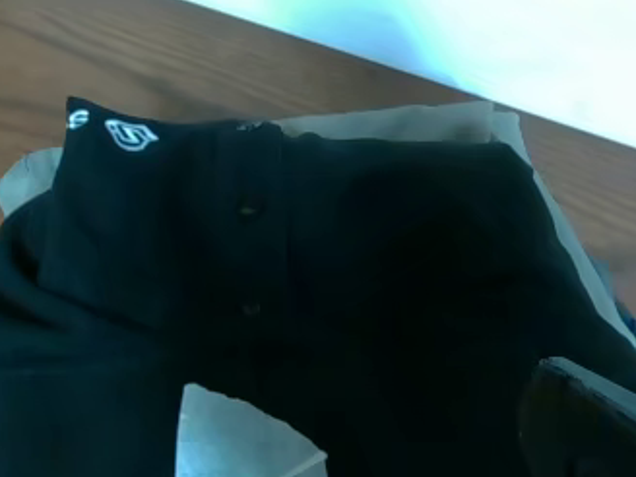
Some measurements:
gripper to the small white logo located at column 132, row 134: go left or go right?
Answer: Left.
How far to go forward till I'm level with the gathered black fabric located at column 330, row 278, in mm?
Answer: Approx. 118 millimeters.
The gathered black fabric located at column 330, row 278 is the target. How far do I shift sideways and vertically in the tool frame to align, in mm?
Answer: Right: 38 millimeters and down: 64 millimeters.
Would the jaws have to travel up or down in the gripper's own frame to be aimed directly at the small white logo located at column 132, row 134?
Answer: Down.
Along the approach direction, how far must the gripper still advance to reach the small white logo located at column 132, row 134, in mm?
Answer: Approx. 174 millimeters.
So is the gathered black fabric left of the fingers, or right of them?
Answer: Right.
